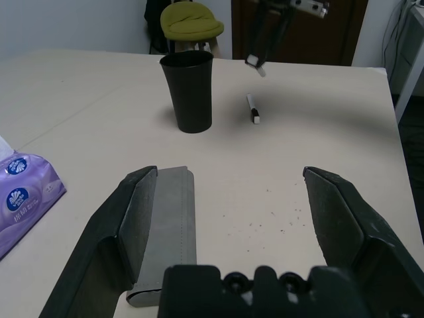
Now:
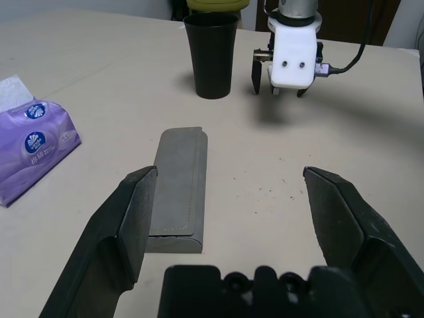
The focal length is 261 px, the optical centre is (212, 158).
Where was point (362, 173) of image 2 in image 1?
hidden
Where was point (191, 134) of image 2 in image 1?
[177, 174]
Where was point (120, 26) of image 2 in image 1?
[100, 64]
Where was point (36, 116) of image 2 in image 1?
[17, 171]
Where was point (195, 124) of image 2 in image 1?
[180, 163]
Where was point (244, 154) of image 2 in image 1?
[231, 188]
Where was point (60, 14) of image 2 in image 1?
[39, 56]
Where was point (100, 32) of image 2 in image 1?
[80, 72]
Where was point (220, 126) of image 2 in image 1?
[206, 160]
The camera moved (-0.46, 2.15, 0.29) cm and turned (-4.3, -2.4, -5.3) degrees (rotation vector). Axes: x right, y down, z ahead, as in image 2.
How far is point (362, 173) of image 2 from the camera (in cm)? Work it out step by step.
In image 1: hidden, so can't triangulate
Estimated depth ~ 29.4 cm
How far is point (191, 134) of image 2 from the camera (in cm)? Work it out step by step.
In image 1: (177, 174)
Lens distortion: small
Without the rotation = (177, 174) rotated by (4.3, 2.4, 5.3) degrees = (188, 152)
Parallax in y = 152 - 134 = 18 px
Pixels from centre = 152 - 158 = -6 px
Depth = (focal length * move down - pixels from centre * move ahead) / parallax = (261 * 2.15 - (-6) * 0.29) / 18 = (561.15 - (-1.74)) / 18 = 562.89 / 18 = 31.3 cm
